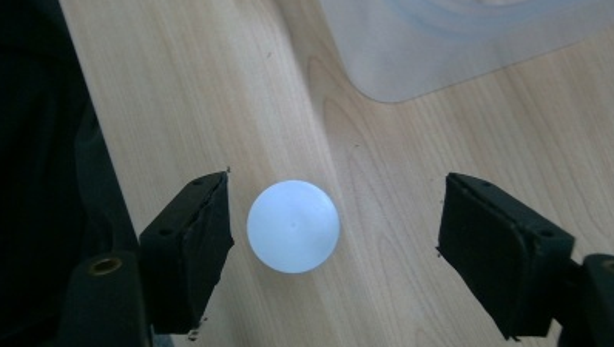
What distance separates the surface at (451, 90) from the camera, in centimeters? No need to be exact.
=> 21 cm
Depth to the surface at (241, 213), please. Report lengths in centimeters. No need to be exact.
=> 20 cm
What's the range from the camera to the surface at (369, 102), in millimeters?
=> 207 mm
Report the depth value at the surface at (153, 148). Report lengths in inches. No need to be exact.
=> 8 in
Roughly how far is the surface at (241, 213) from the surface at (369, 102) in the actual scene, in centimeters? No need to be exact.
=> 10 cm
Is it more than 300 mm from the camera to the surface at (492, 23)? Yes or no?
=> No
